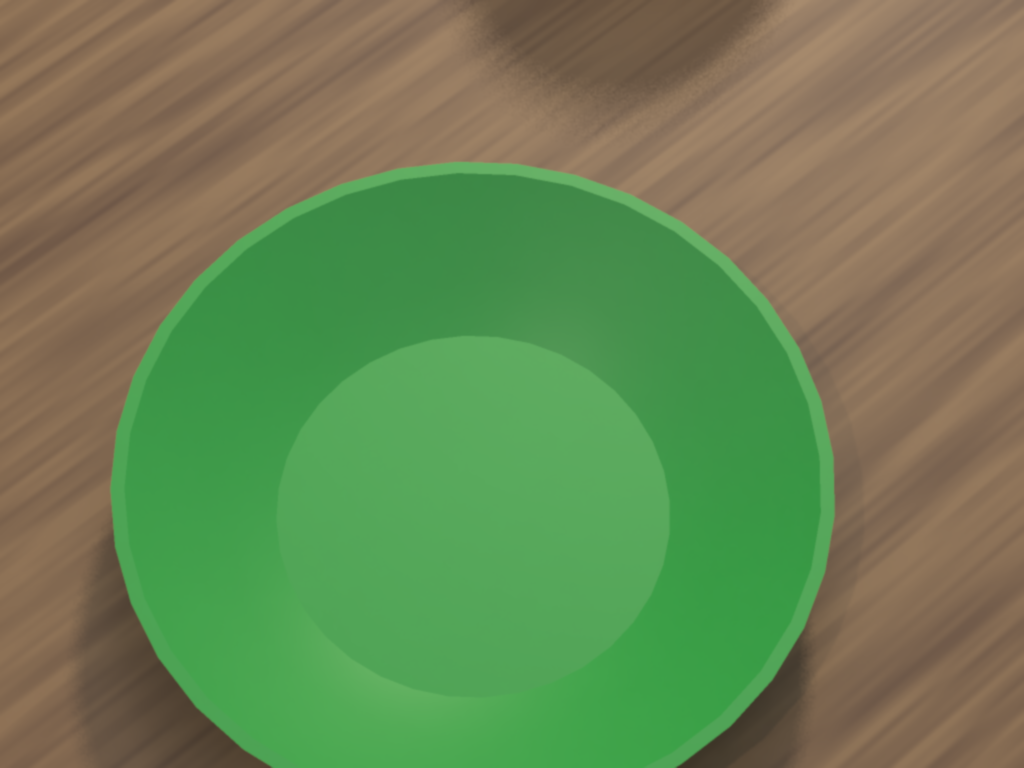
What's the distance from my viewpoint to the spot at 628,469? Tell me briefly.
It's roughly 59.6 cm from the lens.
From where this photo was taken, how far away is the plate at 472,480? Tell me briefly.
I'd estimate 59.4 cm.
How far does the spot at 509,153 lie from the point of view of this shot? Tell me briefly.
I'd estimate 63.7 cm.
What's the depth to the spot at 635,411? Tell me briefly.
I'd say 60.2 cm.
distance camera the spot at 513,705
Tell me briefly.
Around 56.9 cm.
